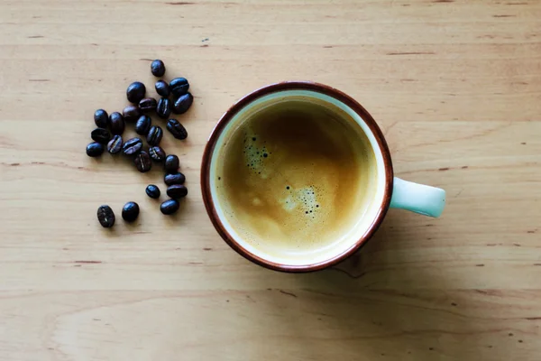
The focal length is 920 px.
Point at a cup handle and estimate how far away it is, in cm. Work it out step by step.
Location: (417, 198)
Edge pixels: (392, 191), (444, 205)
Size in the image = √((444 - 392)² + (205 - 191)²) = 54 px
Physical size ≈ 2.5 cm
Depth = focal length × physical size / size in the image = 920 × 2.5 / 54 = 42.6 cm
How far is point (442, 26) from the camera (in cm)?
47.8
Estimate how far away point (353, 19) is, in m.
0.477
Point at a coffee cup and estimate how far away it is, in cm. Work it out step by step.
Location: (302, 177)
Edge pixels: (203, 162), (444, 200)
Size in the image = √((444 - 203)² + (200 - 162)²) = 244 px
Physical size ≈ 12.2 cm
Depth = focal length × physical size / size in the image = 920 × 12.2 / 244 = 46.0 cm
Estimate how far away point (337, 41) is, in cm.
47.7
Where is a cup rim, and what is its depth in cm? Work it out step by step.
Location: (281, 88)
Edge pixels: (204, 197), (388, 148)
Size in the image = √((388 - 204)² + (197 - 148)²) = 190 px
Physical size ≈ 8.9 cm
Depth = focal length × physical size / size in the image = 920 × 8.9 / 190 = 43.1 cm
